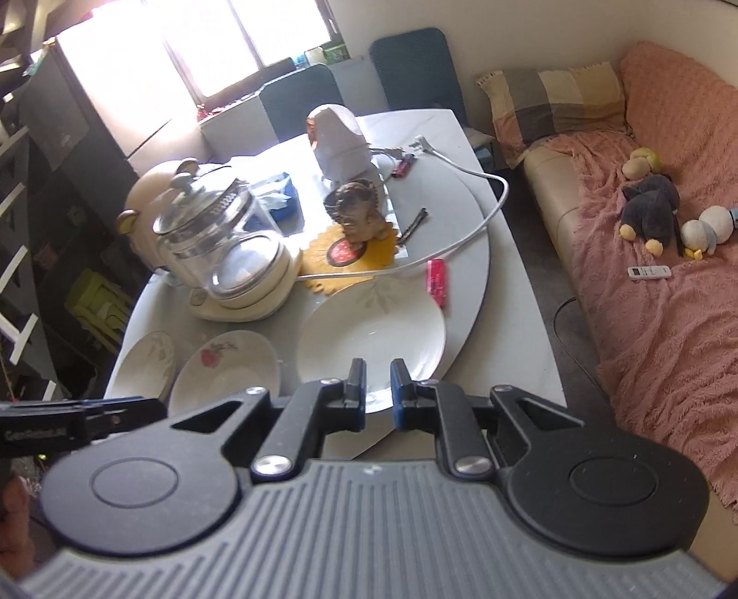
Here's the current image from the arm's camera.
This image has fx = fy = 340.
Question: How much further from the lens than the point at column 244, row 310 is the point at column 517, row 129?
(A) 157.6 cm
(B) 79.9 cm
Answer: (B)

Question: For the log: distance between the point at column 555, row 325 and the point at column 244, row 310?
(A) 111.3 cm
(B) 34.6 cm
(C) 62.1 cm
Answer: (A)

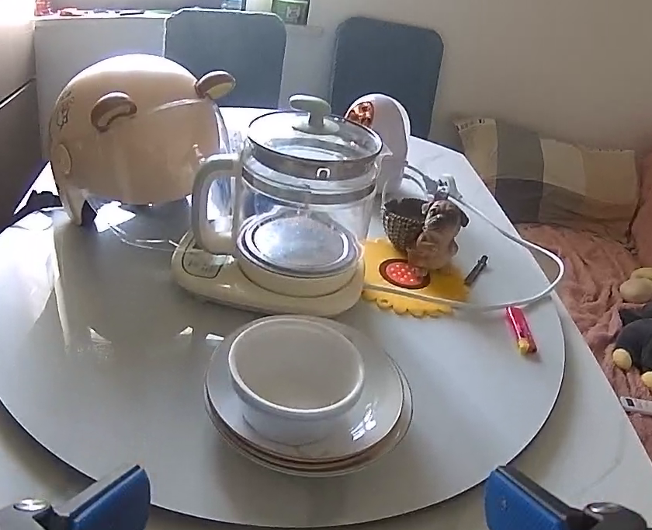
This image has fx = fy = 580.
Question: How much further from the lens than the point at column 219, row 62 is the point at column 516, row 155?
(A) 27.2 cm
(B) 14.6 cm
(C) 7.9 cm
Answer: (A)

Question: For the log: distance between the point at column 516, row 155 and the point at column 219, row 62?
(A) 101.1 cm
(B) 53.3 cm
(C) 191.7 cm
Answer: (A)

